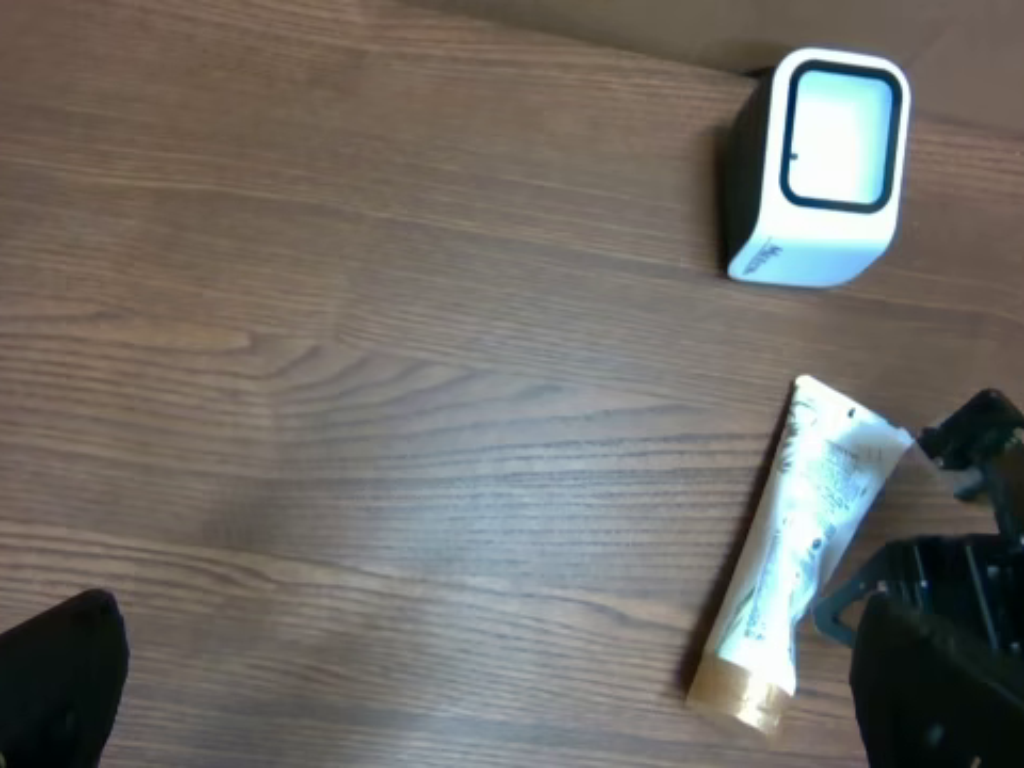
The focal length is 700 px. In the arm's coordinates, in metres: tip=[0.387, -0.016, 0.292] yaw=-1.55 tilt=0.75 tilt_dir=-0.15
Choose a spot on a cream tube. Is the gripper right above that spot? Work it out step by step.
Cream tube: at (843, 446)
Spot straight below the gripper: (388, 594)
Offset right in the picture: about 0.277 m
Offset up in the picture: about 0.090 m
Picture right, in the arm's axes = (cos(yaw), sin(yaw)) = (cos(-1.55), sin(-1.55)) = (0.021, -1.000)
Picture up, in the arm's axes = (-sin(yaw), cos(yaw)) = (1.000, 0.021)
Move = offset right * picture right + offset up * picture up = 0.277 * (0.021, -1.000) + 0.090 * (1.000, 0.021) = (0.096, -0.275) m
Goal = tip + move = (0.387, -0.016) + (0.096, -0.275) = (0.483, -0.291) m
Distance to move = sqrt(0.096^2 + (-0.275)^2) = 0.291 m
Lined up (within 0.02 m)? 0.291 >= 0.02, so no
